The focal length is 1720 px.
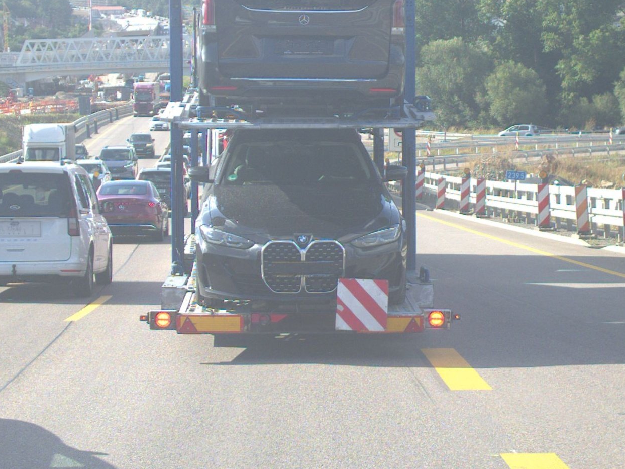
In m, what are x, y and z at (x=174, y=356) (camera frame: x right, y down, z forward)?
(-1.23, 1.08, 15.39)

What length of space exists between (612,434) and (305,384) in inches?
131

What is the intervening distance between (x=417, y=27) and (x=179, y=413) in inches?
190

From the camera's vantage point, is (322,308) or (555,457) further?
(322,308)

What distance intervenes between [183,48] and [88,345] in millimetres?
3232

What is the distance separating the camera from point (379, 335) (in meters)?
14.2

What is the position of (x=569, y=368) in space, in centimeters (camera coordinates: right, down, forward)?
(208, 108, 1394)

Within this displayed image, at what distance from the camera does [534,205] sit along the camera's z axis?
4678 cm

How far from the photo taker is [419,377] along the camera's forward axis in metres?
13.6

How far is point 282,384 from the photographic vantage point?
13204 millimetres

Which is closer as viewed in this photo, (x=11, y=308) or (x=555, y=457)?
(x=555, y=457)

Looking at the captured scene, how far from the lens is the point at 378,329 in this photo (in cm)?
1415

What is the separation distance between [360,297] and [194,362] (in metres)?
1.58

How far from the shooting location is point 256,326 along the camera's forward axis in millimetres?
14121

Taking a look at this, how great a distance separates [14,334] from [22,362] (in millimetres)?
2899

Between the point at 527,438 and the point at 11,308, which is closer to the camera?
the point at 527,438

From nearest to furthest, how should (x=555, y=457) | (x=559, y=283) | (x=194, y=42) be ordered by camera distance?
(x=555, y=457)
(x=194, y=42)
(x=559, y=283)

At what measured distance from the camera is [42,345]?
53.9ft

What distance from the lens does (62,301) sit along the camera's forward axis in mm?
22281

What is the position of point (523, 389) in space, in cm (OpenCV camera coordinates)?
(153, 112, 1253)

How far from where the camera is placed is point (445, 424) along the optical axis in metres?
11.1

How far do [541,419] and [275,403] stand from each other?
1.94 meters

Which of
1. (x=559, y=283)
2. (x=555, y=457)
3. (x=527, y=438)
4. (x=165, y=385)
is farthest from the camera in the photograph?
(x=559, y=283)
